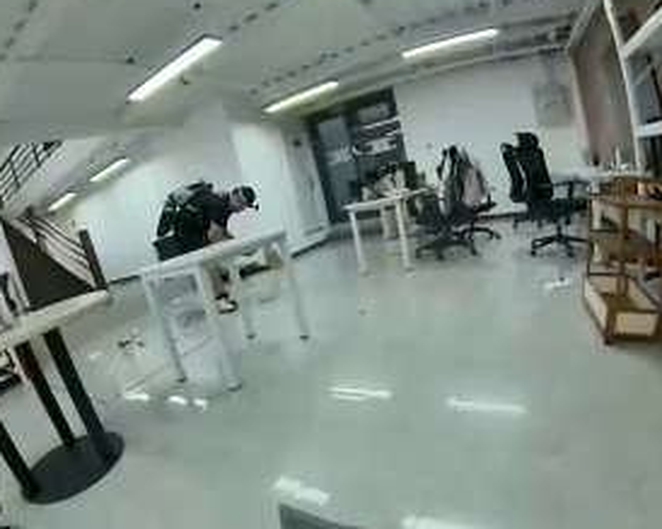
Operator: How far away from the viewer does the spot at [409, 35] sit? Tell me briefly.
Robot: Looks like 4.73 m.
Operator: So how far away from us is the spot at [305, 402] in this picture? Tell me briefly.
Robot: Around 1.62 m.
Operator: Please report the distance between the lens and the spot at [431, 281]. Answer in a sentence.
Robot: The camera is 3.32 m from the spot at [431, 281].
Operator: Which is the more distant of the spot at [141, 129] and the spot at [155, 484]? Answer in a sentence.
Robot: My answer is the spot at [141, 129].
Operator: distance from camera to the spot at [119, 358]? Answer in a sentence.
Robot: It's roughly 2.73 m from the lens.
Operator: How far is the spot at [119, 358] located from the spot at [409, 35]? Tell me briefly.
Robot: Looks like 5.19 m.
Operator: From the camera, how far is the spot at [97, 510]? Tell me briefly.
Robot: Depth: 0.97 m.
